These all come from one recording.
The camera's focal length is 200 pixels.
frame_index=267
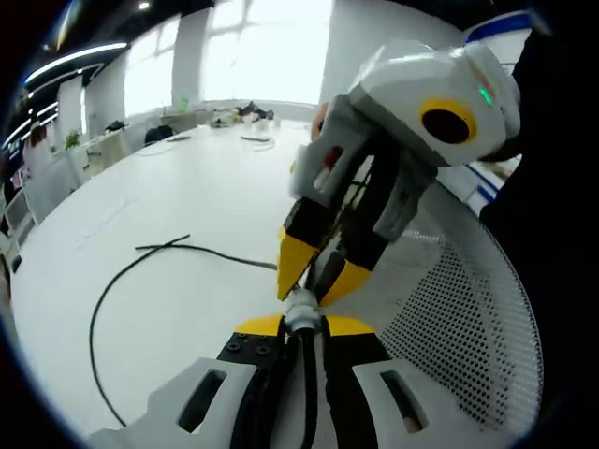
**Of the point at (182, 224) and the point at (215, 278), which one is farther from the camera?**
the point at (182, 224)

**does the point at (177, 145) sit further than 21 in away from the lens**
yes

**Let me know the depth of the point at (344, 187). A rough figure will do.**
around 4 in

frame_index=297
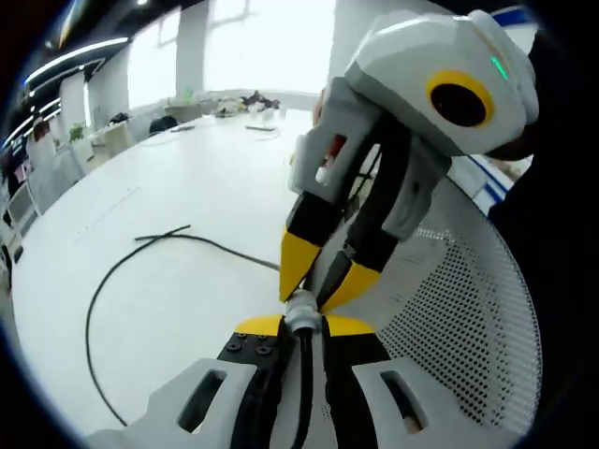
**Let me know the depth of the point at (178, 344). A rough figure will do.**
around 8 in

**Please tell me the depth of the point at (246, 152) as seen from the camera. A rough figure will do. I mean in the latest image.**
around 27 in

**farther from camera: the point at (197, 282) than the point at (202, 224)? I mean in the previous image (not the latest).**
no

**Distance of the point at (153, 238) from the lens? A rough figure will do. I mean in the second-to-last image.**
around 14 in

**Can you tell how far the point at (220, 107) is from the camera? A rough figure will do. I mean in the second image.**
around 49 in

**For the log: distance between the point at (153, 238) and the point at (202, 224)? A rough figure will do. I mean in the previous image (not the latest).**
around 5 in

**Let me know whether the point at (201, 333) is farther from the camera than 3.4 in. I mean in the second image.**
yes

